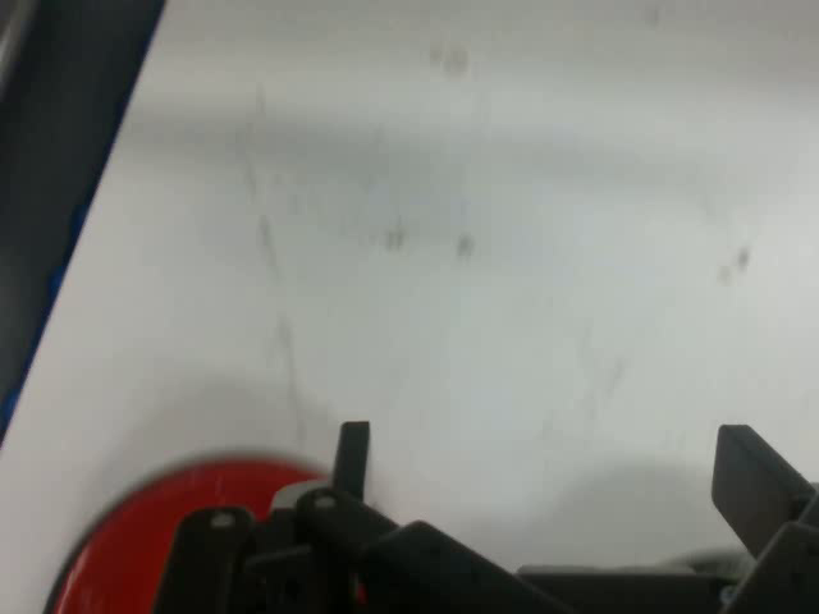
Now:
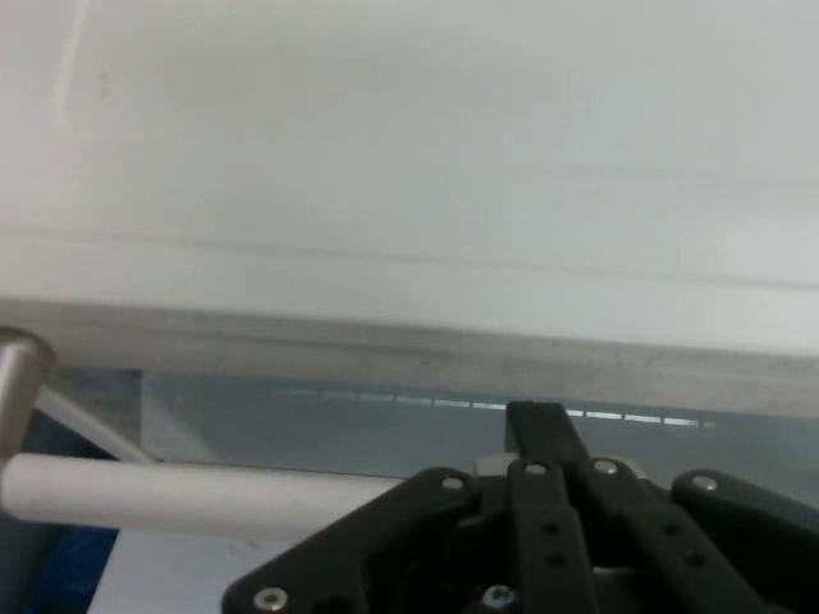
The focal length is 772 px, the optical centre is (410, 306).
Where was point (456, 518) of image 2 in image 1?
moved
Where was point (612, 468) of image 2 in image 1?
on the gripper
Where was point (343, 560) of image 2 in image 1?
on the gripper
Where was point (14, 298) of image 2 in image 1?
out of view
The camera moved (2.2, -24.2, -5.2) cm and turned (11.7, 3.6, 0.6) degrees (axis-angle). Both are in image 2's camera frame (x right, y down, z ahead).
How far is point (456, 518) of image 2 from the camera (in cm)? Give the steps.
Same point in image 1: it moved, so can't triangulate
Estimated depth ≈ 12.7 cm
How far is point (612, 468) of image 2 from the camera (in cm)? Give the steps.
Same point in image 1: it moves with the camera, so can't triangulate
Estimated depth ≈ 13.8 cm
